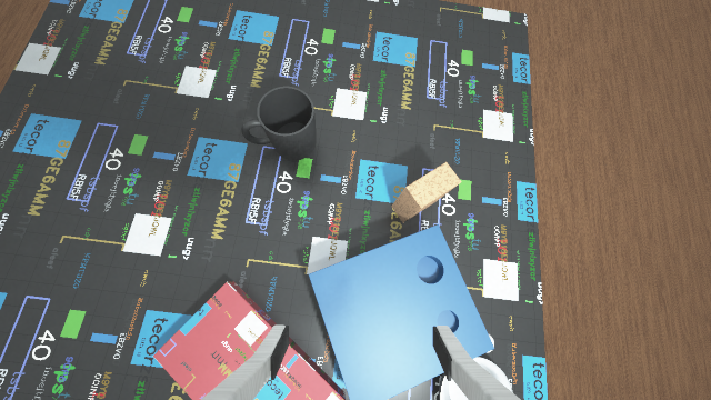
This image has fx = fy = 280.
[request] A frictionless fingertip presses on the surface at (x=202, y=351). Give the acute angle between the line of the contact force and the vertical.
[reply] 0 degrees
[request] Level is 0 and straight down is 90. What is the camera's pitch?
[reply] 74 degrees
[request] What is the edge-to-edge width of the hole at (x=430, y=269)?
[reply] 3.4 cm
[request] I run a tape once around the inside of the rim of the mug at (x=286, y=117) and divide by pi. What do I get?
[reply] 7.0 cm
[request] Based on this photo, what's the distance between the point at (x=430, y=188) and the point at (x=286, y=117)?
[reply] 25.4 cm
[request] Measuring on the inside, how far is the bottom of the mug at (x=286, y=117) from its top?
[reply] 8.4 cm
